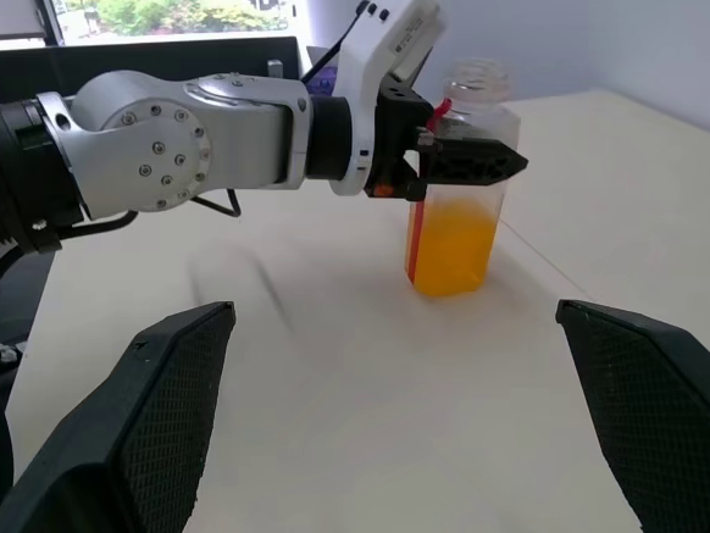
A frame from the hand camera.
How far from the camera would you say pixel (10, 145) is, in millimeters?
192 mm
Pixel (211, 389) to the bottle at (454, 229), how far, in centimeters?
25 cm
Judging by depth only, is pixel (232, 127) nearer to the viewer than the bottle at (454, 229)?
yes
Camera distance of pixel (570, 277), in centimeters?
36 cm
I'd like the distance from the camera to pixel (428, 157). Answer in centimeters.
27 cm
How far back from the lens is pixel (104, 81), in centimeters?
21 cm
